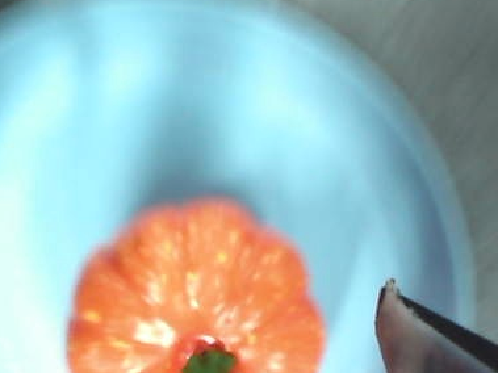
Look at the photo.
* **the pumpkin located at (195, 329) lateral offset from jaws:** 0.6 centimetres right
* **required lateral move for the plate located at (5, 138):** left
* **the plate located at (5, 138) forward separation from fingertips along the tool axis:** 9.1 centimetres
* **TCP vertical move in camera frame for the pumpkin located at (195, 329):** down
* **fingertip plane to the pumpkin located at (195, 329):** 1.8 centimetres
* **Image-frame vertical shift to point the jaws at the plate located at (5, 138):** up
